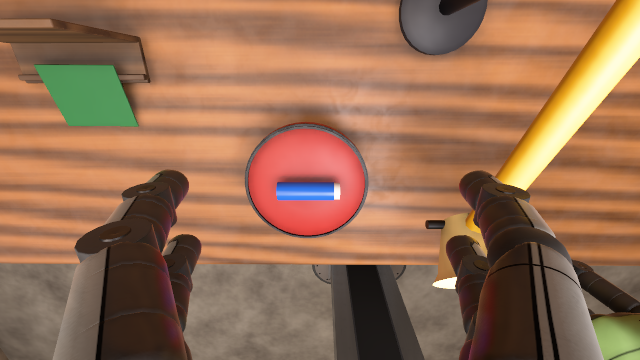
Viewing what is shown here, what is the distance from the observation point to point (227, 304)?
1692mm

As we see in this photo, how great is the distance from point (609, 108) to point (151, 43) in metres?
0.679

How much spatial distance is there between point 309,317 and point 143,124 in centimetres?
167.4

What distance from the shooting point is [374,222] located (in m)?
0.470

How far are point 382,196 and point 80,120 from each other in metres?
0.496

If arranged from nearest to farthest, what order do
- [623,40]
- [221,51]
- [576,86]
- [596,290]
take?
[623,40]
[576,86]
[596,290]
[221,51]

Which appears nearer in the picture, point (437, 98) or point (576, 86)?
point (576, 86)

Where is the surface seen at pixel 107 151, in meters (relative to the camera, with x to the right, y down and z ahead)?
(-0.348, -0.047, 0.424)

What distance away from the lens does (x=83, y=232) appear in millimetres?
483

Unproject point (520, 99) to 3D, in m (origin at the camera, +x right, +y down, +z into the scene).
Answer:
(0.300, -0.120, 0.387)

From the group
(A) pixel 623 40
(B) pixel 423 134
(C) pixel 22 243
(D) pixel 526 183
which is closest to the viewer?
(A) pixel 623 40

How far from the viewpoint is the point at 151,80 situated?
1.254 feet

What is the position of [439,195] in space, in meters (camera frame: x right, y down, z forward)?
(0.207, 0.027, 0.448)

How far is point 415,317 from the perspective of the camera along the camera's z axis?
5.644ft

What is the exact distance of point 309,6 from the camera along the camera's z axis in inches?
13.61

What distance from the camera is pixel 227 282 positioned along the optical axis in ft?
5.323

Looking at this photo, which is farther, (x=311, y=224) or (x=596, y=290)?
(x=311, y=224)

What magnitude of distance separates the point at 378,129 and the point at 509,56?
20.4cm

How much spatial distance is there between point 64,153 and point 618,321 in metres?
0.696

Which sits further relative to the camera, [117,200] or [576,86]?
[117,200]

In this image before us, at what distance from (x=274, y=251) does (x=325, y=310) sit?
1413mm

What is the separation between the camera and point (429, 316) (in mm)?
1716

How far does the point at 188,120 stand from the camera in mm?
404
